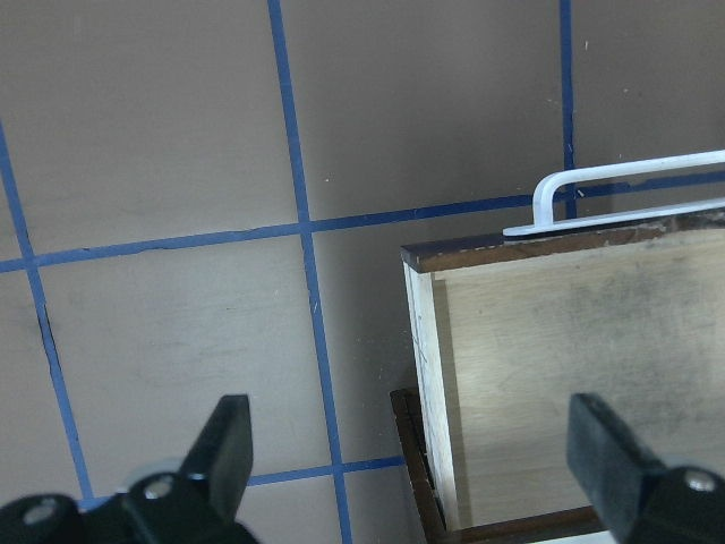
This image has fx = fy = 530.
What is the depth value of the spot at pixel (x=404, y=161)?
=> Approximately 0.462 metres.
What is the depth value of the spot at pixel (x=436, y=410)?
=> Approximately 0.359 metres.
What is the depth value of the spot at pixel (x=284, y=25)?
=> Approximately 0.433 metres.
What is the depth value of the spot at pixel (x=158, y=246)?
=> Approximately 0.462 metres.
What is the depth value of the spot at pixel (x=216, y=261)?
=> Approximately 0.468 metres.
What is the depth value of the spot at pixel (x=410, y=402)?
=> Approximately 0.476 metres.
